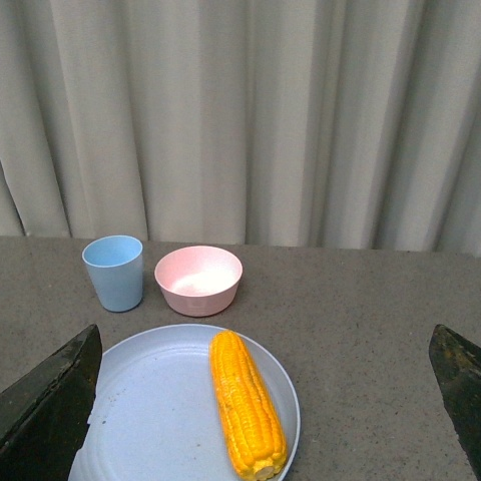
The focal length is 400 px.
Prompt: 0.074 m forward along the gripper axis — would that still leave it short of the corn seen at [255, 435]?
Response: Yes.

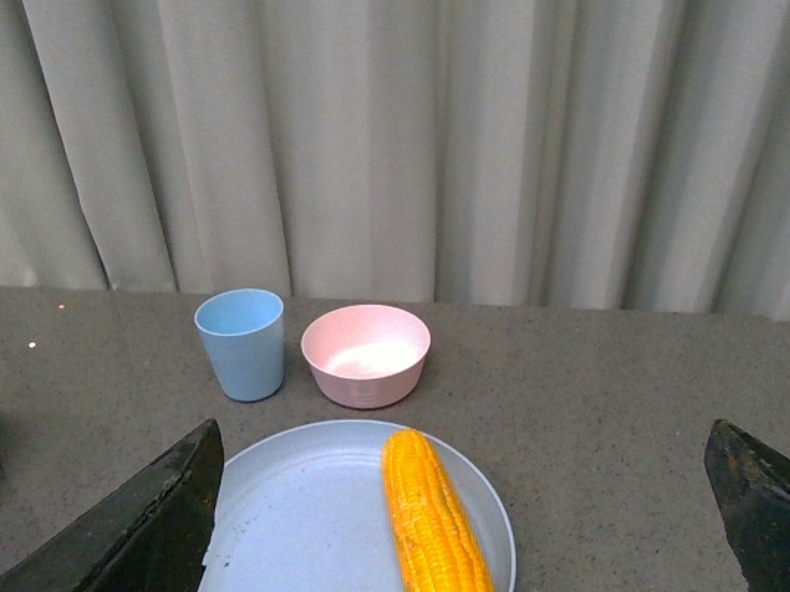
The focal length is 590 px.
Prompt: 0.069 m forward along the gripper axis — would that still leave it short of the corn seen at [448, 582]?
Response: Yes.

